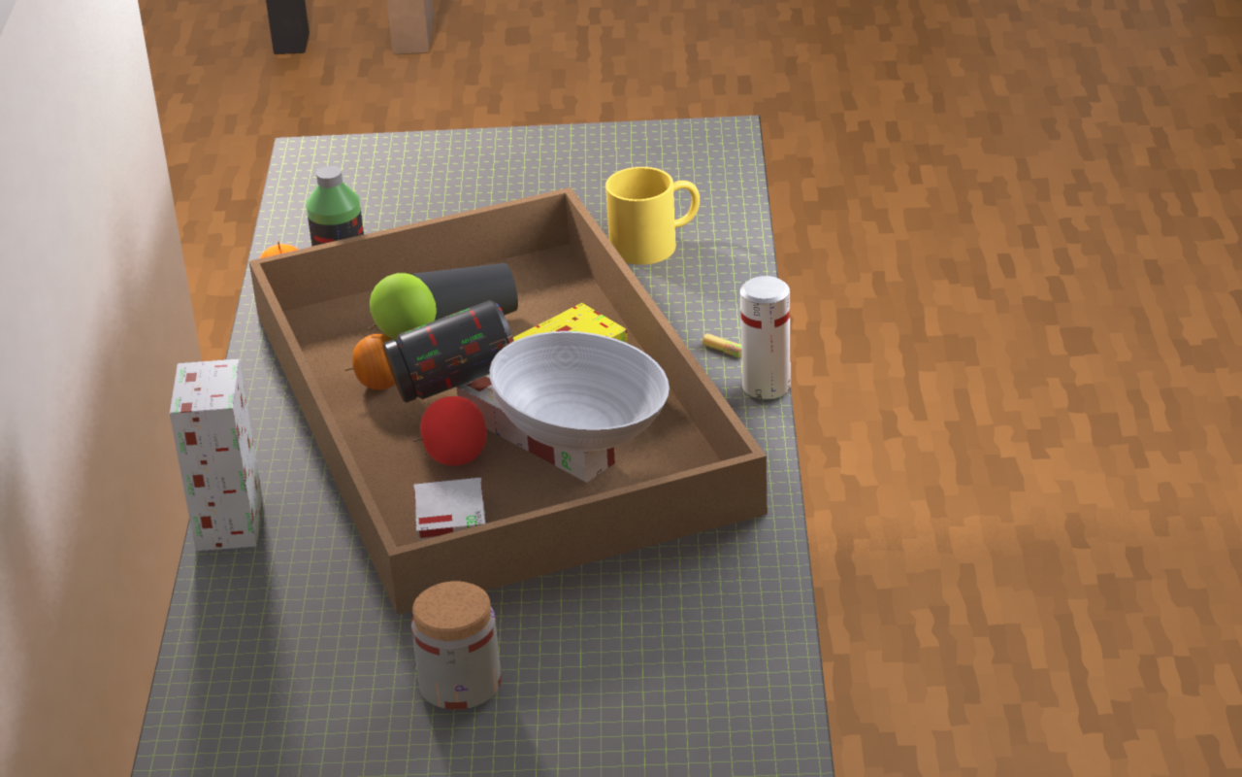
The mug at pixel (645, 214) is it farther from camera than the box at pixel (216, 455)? yes
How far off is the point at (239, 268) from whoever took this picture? 4.11 m
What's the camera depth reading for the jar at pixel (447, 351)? 2.59 m
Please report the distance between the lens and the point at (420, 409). 2.69 m
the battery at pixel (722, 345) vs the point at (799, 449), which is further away the point at (799, 449)
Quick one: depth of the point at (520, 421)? 2.48 m
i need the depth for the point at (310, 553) 2.49 m
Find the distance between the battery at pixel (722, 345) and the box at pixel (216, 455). 0.62 m
